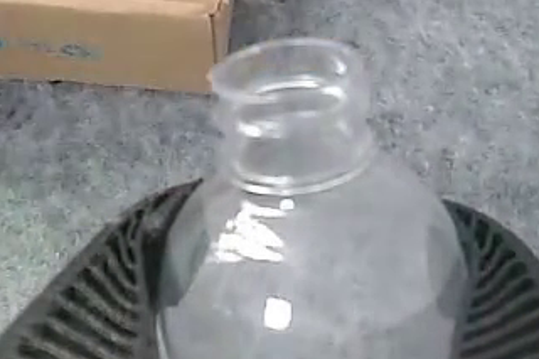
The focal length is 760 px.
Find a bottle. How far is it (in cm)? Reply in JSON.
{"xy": [314, 277], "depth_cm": 11.1}
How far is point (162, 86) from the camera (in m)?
0.231
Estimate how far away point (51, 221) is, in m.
0.221
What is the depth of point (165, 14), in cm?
18.8
